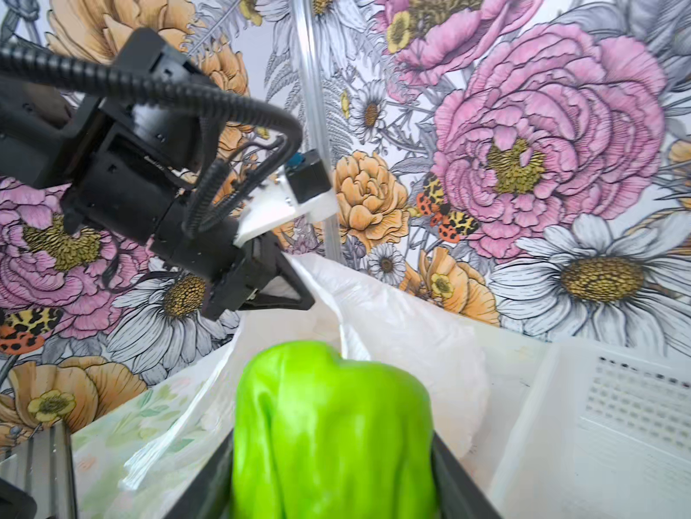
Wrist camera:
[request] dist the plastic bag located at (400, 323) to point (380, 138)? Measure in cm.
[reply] I get 53.1 centimeters.
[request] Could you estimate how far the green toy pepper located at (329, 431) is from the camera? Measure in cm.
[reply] 6.6 centimeters, roughly.
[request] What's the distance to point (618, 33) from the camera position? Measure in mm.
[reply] I'd estimate 420 millimeters.
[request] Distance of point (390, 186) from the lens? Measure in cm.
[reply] The camera is 74.3 centimeters from point (390, 186).
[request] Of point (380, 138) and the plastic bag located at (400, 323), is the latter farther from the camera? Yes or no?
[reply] no
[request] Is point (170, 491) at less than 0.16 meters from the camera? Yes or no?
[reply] no
